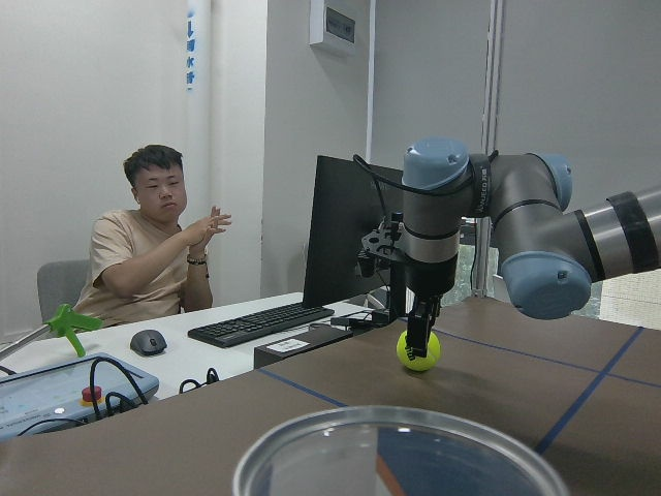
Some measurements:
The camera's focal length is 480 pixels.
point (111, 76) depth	232.5 centimeters
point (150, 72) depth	246.3 centimeters
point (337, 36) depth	253.4 centimeters
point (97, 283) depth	145.0 centimeters
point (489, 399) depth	66.4 centimeters
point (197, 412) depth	59.0 centimeters
